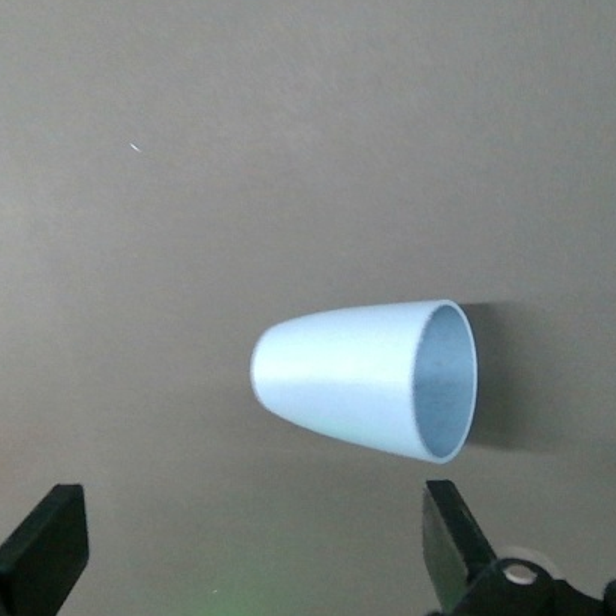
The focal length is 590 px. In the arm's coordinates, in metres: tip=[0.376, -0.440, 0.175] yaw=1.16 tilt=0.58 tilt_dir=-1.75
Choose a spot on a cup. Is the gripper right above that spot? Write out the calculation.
Cup: at (377, 377)
Spot straight below the gripper: (403, 396)
Error right in the picture ≈ -0.014 m
Error up in the picture ≈ 0.006 m
Picture right, in the arm's axes = (cos(yaw), sin(yaw)) = (cos(1.16), sin(1.16)) = (0.399, 0.917)
Picture up, in the arm's axes = (-sin(yaw), cos(yaw)) = (-0.917, 0.399)
Move = error right * picture right + error up * picture up = -0.014 * (0.399, 0.917) + 0.006 * (-0.917, 0.399) = (-0.011, -0.010) m
Goal = tip + move = (0.376, -0.440) + (-0.011, -0.010) = (0.365, -0.450) m
Length of the move = sqrt((-0.011)^2 + (-0.010)^2) = 0.015 m
Lined up (within 0.02 m)? 0.015 < 0.02, so yes
